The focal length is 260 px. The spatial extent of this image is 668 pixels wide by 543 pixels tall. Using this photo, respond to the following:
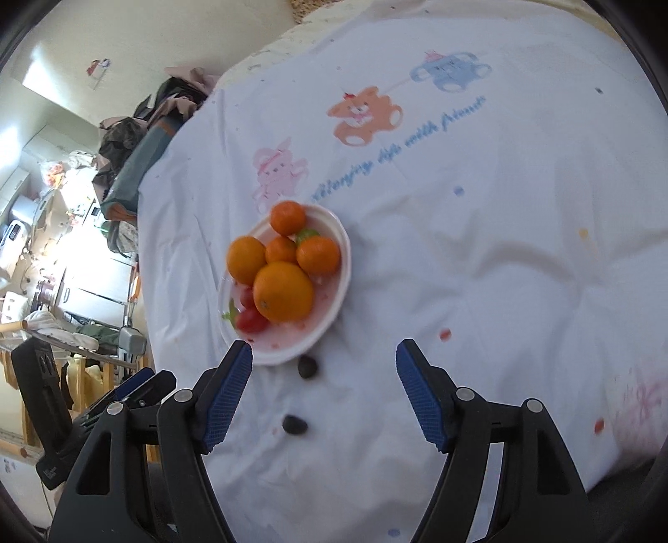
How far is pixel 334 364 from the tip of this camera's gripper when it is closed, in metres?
0.12

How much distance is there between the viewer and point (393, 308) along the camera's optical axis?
219 millimetres

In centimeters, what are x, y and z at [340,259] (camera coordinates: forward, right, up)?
(25.5, 1.7, 1.8)

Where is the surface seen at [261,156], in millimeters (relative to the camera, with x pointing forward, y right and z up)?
(427, -114, 224)

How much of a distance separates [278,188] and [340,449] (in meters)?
0.35

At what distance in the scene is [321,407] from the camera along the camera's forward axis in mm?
223

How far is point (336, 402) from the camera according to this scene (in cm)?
21.7

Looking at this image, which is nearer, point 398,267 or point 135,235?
point 398,267

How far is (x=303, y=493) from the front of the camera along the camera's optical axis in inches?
7.01

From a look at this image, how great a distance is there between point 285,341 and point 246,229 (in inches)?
7.74

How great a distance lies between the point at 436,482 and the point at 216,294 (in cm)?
35.2

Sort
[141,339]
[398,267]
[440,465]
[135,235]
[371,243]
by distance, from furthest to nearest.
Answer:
[141,339], [135,235], [371,243], [398,267], [440,465]

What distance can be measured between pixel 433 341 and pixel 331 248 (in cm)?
12.9

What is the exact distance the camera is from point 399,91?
294 mm

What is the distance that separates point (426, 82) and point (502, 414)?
399mm

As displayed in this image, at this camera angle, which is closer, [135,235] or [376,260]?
[376,260]

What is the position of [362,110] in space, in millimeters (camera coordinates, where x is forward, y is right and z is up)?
(323, 58, 250)

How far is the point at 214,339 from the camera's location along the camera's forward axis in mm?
324

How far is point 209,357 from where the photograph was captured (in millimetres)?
314

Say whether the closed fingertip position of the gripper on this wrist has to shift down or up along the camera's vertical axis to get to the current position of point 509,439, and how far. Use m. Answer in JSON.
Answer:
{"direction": "down", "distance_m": 0.020}

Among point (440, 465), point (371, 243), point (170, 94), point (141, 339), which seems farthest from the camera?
point (141, 339)

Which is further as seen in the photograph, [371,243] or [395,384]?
[371,243]

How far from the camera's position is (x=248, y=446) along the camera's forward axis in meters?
0.24

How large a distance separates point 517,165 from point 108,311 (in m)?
2.80

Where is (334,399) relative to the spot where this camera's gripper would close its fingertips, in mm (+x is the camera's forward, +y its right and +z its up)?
(90, 9, -76)

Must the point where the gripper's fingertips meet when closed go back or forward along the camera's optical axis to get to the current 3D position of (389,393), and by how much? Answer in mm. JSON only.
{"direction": "forward", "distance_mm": 64}

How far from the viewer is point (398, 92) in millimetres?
294
